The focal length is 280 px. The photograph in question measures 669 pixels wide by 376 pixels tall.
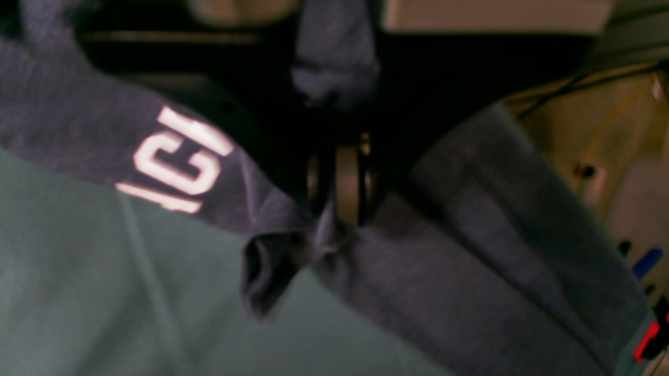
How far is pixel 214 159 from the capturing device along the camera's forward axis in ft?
0.508

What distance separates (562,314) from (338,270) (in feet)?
0.748

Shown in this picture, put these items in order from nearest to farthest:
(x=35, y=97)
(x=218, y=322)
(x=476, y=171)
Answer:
(x=35, y=97) → (x=218, y=322) → (x=476, y=171)

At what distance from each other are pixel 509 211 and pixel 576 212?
7.6 cm

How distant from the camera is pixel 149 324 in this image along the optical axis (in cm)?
15.5

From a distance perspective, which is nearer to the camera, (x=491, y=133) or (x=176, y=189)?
(x=176, y=189)

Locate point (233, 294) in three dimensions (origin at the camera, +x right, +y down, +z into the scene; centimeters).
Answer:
(-6.0, 6.4, 16.7)

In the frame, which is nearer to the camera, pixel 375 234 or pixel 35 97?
pixel 35 97

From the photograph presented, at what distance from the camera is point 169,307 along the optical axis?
0.157m

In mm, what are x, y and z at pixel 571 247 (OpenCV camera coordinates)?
(212, 53, 251)

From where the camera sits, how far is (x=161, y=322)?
0.156 meters

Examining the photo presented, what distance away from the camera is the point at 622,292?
0.961 feet

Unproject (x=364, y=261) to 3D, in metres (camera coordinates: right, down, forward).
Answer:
(0.020, 0.049, 0.183)

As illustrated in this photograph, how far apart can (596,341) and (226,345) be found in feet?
1.186

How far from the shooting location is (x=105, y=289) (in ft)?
0.480

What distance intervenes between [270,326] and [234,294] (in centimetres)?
3.2

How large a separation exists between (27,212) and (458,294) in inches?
10.50

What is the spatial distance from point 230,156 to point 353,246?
9.3 centimetres

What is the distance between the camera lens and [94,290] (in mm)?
145

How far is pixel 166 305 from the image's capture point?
15.6cm

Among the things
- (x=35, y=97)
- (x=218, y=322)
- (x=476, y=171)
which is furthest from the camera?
(x=476, y=171)

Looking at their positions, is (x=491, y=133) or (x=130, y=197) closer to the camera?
(x=130, y=197)

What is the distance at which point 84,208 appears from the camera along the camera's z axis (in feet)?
0.459
